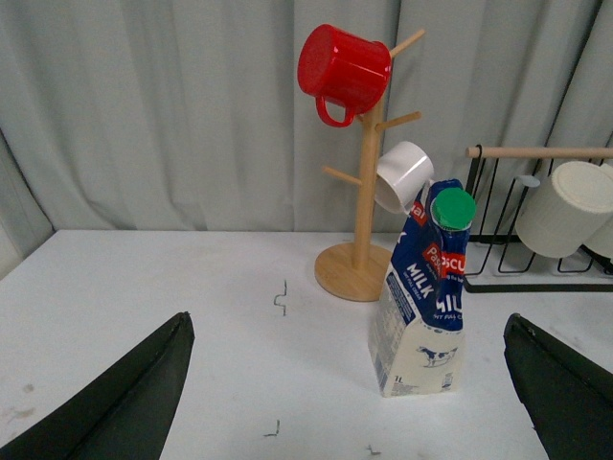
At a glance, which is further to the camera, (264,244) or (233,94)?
(264,244)

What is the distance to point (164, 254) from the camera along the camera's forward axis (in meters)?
0.590

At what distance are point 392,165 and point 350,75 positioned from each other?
143mm

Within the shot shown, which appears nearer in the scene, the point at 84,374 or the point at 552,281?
the point at 84,374

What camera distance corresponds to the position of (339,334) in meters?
0.445

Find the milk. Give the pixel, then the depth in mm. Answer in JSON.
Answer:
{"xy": [423, 297], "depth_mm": 322}

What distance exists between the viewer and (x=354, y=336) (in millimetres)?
442

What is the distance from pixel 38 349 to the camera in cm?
42.6

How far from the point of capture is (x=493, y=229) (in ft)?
1.990

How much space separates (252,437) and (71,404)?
309mm

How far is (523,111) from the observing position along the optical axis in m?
0.501

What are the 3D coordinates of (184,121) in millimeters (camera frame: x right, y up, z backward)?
(-167, 157, -521)

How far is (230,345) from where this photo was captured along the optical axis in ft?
1.419

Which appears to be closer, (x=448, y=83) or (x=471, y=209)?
(x=471, y=209)

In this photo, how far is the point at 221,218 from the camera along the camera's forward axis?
2.035ft

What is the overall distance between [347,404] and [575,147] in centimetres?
47.0

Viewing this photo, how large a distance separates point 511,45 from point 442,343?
0.381 metres

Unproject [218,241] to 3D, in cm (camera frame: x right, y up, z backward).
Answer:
(-14.3, -0.8, -62.3)
